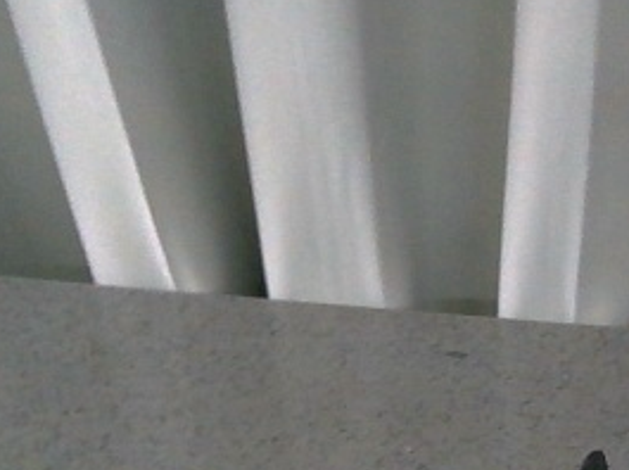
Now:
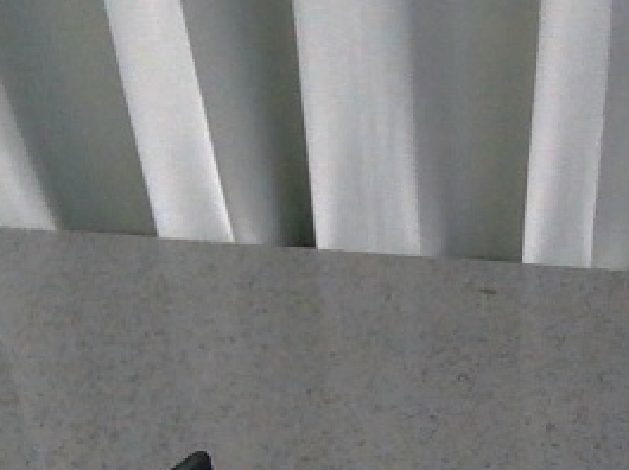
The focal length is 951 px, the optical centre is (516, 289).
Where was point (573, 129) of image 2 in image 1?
[552, 176]
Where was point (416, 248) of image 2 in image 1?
[379, 299]
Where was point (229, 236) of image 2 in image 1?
[169, 285]
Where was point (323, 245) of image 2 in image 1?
[275, 296]
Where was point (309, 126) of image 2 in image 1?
[252, 168]
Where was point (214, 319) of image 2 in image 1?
[144, 390]
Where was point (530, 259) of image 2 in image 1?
[506, 313]
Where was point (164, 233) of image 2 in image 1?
[99, 280]
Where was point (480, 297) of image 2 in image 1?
[447, 362]
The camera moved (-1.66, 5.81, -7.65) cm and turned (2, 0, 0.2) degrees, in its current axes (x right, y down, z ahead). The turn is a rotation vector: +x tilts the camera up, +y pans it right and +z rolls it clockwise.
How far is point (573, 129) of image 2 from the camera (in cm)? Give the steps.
Same point in image 1: (552, 176)
Lens distortion: small
Without the rotation = (552, 176) rotated by (-2, 0, -0.2) degrees = (552, 209)
Parallax in y = 209 - 129 = 80 px
Pixels from centre = 209 - 289 = -80 px
Depth = (focal length * move down - pixels from centre * move ahead) / parallax = (951 * 5.81 - (-80) * (-7.65)) / 80 = (5525.31 - 612) / 80 = 4913.31 / 80 = 61.4 cm
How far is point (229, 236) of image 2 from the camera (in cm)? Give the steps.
Same point in image 1: (169, 285)
Lens distortion: small
Without the rotation = (169, 285) rotated by (-2, 0, -0.2) degrees = (169, 319)
Parallax in y = 319 - 236 = 83 px
Pixels from centre = 319 - 289 = 30 px
Depth = (focal length * move down - pixels from centre * move ahead) / parallax = (951 * 5.81 - 30 * (-7.65)) / 83 = (5525.31 - (-229.5)) / 83 = 5754.81 / 83 = 69.3 cm
